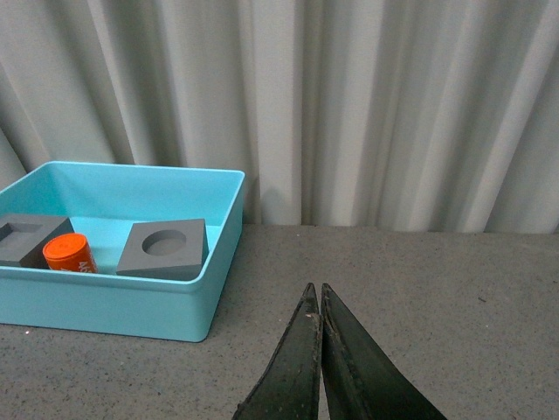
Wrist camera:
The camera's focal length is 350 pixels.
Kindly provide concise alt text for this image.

Dark gripper fingers point toward a speckled surface beside a light blue bin of grey blocks and an orange cylindrical object, with pale curtains behind.

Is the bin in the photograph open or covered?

The bin is open at the top, with its contents visible.

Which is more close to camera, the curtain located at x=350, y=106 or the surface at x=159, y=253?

the surface at x=159, y=253

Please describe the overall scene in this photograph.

A light blue open bin stands on a speckled grey-brown surface at the left, holding two dark grey blocks with round recesses and a small orange cylindrical object. Pale grey curtains hang across the background. Two dark, tapered gripper fingers extend into view from the bottom edge, and the surface to the right is empty.

